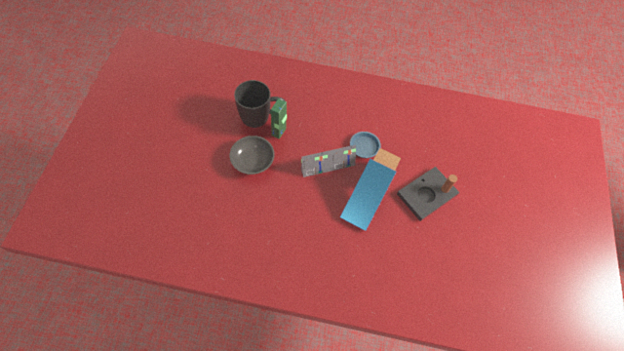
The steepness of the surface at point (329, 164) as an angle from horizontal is 70°.
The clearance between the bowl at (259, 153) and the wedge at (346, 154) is 2.1 inches.
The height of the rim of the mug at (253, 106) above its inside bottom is 2.8 inches.
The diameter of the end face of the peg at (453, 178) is 0.6 inches.
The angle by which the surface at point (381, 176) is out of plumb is 60°.
